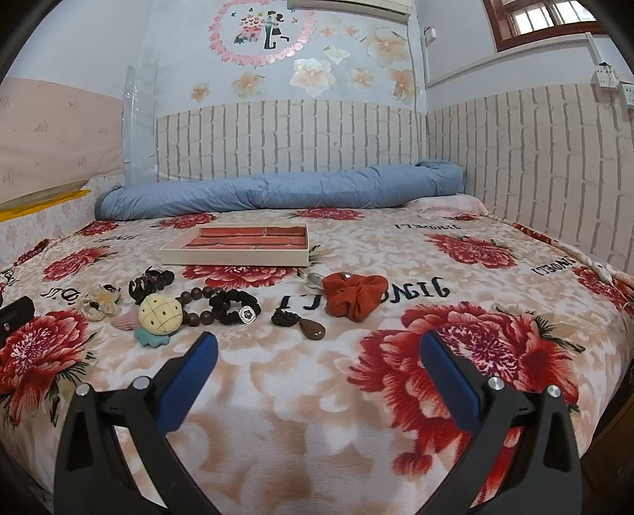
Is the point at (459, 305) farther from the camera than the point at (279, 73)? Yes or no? No.
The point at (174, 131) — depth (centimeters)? Around 121.8 centimetres.
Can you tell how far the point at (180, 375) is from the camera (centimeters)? Around 7.2 centimetres.
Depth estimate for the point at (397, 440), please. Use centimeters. Around 13.8 centimetres.
